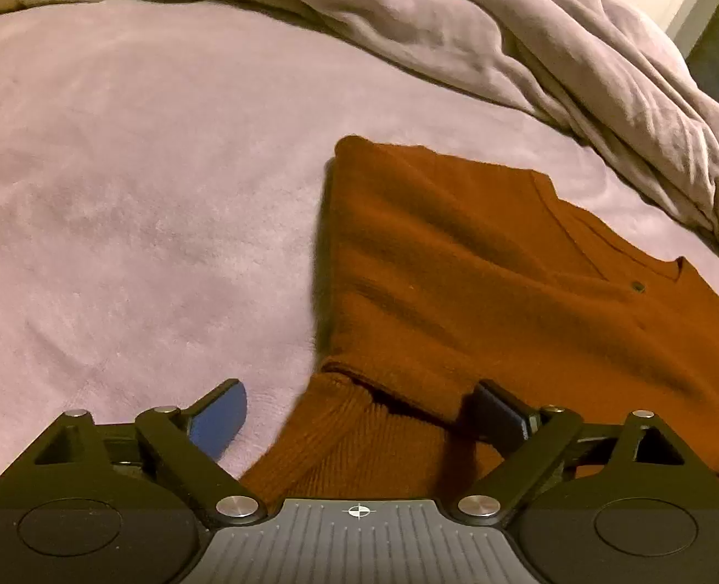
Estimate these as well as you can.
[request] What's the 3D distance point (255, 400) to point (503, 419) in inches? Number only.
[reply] 3.6
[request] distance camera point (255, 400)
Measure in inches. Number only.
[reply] 6.0
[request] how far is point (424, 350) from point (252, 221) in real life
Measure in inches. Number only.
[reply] 4.5
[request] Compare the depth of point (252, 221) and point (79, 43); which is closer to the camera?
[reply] point (252, 221)
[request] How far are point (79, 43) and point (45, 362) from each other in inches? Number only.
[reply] 14.2
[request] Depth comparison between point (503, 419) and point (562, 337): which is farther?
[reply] point (562, 337)
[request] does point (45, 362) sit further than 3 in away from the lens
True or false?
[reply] True.
